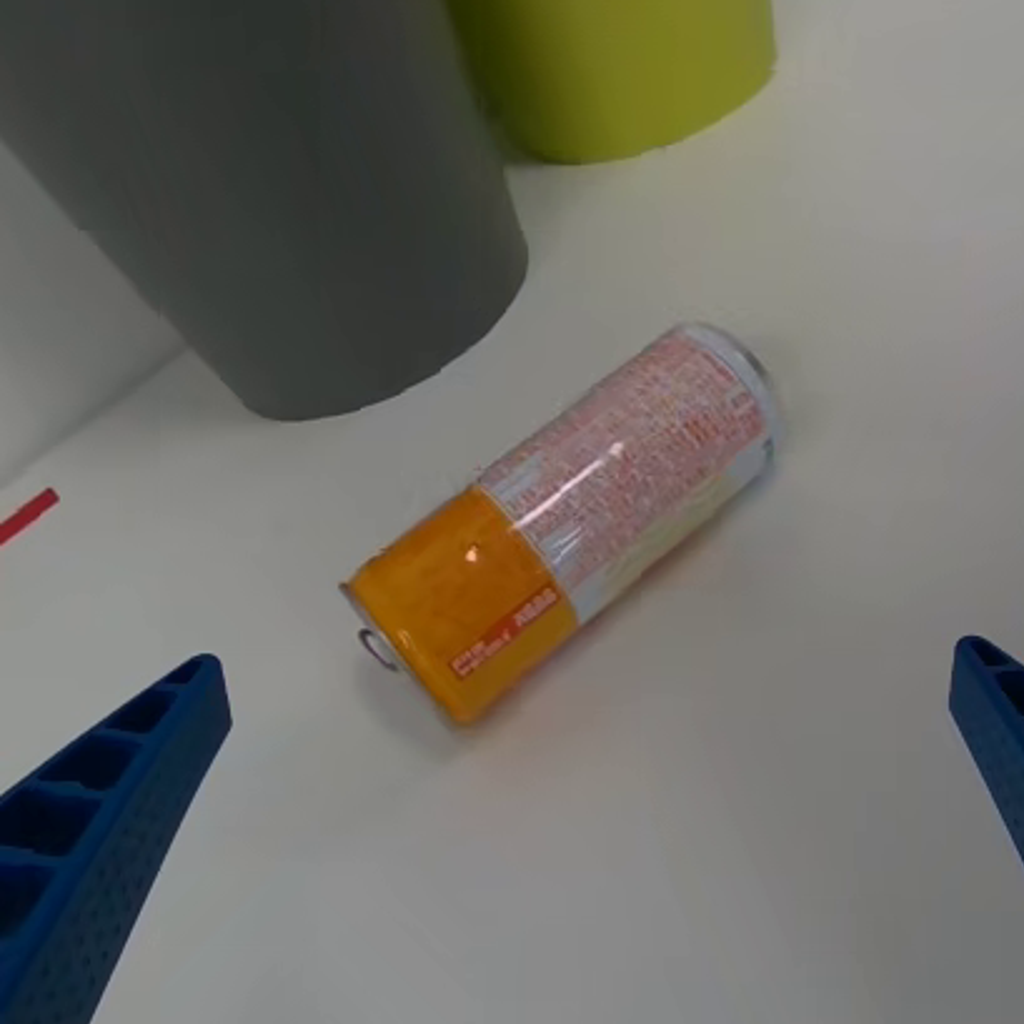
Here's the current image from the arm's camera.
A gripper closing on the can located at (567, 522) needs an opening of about 5 cm.
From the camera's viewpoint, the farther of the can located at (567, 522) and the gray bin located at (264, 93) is the gray bin.
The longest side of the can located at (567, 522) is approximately 13 cm.
